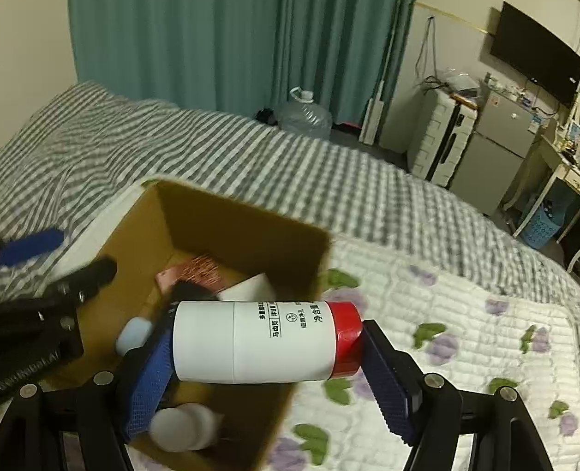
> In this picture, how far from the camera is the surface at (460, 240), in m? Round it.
0.38 m.
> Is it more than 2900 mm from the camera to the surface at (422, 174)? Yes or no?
No.
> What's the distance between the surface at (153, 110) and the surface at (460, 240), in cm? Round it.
65 cm.
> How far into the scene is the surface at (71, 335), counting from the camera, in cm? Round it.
8 cm.
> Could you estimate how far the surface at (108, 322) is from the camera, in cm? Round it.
23 cm.
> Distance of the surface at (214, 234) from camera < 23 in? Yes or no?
Yes.
